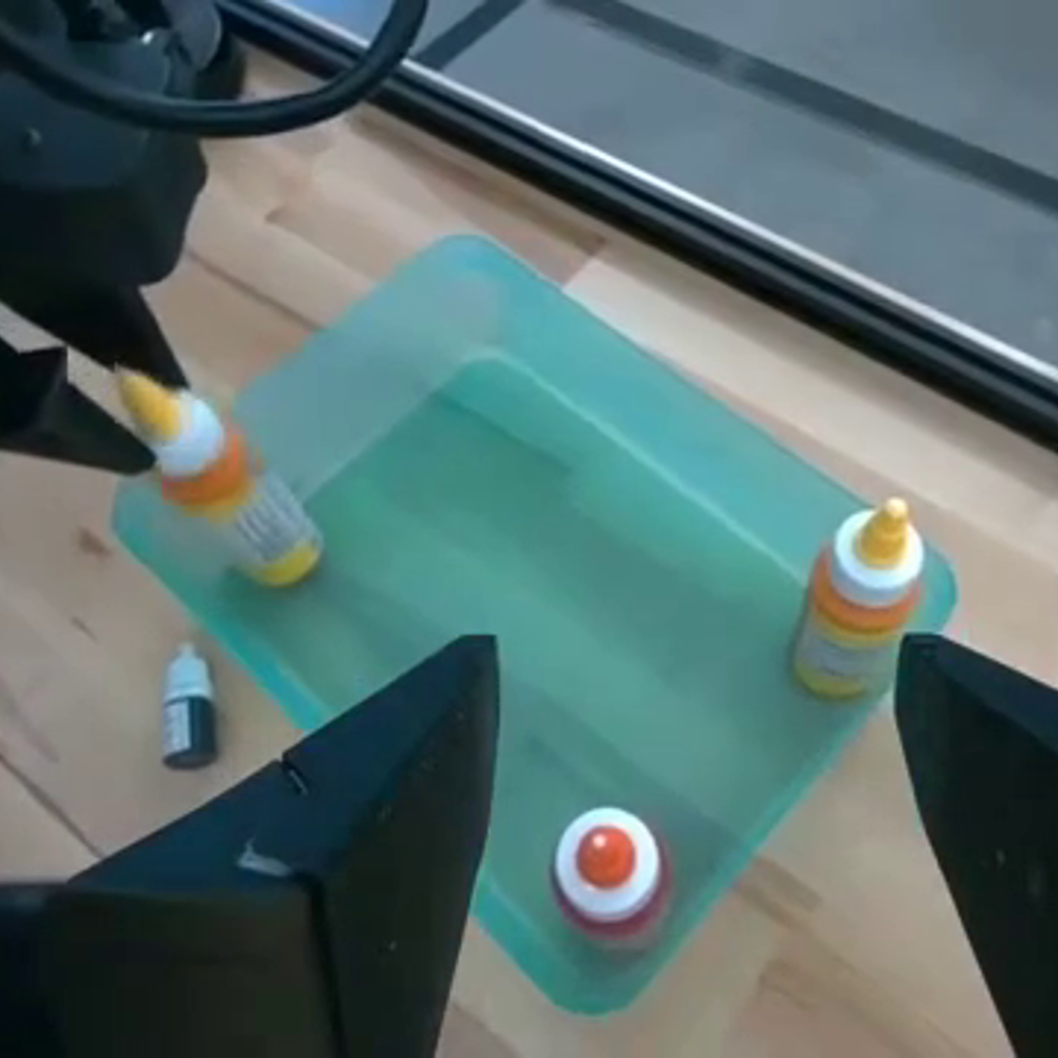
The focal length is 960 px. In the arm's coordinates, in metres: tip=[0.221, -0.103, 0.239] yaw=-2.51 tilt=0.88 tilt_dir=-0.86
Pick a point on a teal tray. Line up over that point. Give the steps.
Teal tray: pixel (556, 509)
Spot straight below the gripper: (730, 941)
Gap right in the image: about -0.068 m
Gap up in the image: about 0.173 m
Image right, in the arm's axes = (cos(yaw), sin(yaw)) = (cos(-2.51), sin(-2.51)) = (-0.807, -0.590)
Image up, in the arm's axes = (-sin(yaw), cos(yaw)) = (0.590, -0.807)
Move = gap right * image right + gap up * image up = -0.068 * (-0.807, -0.590) + 0.173 * (0.590, -0.807) = (0.157, -0.099) m
New position = tip + move = (0.221, -0.103) + (0.157, -0.099) = (0.378, -0.202) m
Length of the move = sqrt(0.157^2 + (-0.099)^2) = 0.186 m
Already lined up (within 0.02 m)? 0.186 >= 0.02, so no
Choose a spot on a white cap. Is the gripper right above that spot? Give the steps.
White cap: pixel (192, 686)
Spot straight below the gripper: (730, 941)
Gap right in the image: about -0.203 m
Gap up in the image: about 0.089 m
Image right, in the arm's axes = (cos(yaw), sin(yaw)) = (cos(-2.51), sin(-2.51)) = (-0.807, -0.590)
Image up, in the arm's axes = (-sin(yaw), cos(yaw)) = (0.590, -0.807)
Move = gap right * image right + gap up * image up = -0.203 * (-0.807, -0.590) + 0.089 * (0.590, -0.807) = (0.216, 0.048) m
New position = tip + move = (0.221, -0.103) + (0.216, 0.048) = (0.437, -0.055) m
Length of the move = sqrt(0.216^2 + 0.048^2) = 0.221 m
Lined up (within 0.02 m)? 0.221 >= 0.02, so no
